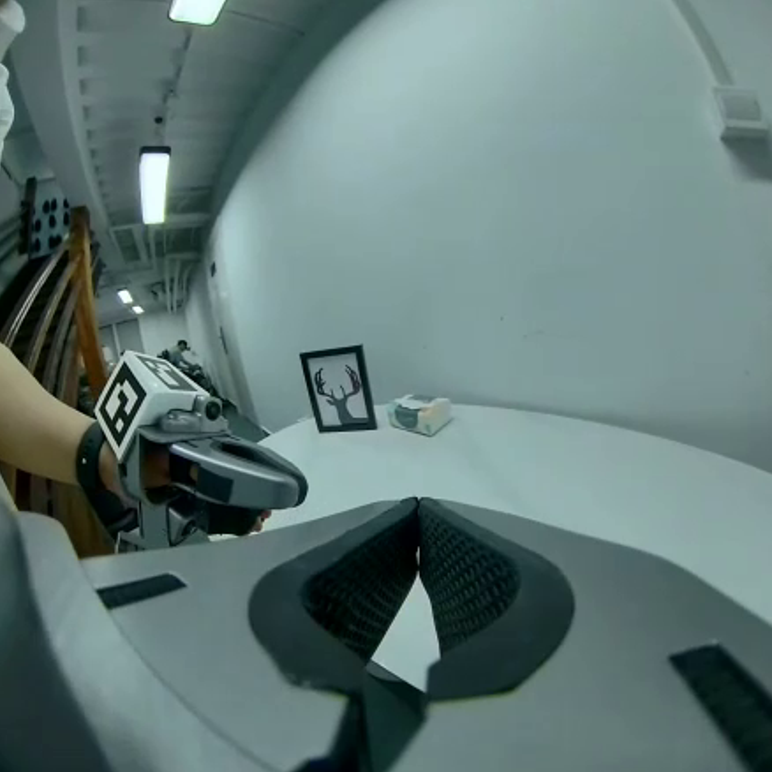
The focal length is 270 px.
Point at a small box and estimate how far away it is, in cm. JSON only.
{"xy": [425, 416], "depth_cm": 54.3}
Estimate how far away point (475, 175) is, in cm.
52.7
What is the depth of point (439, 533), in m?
0.093
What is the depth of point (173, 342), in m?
3.466
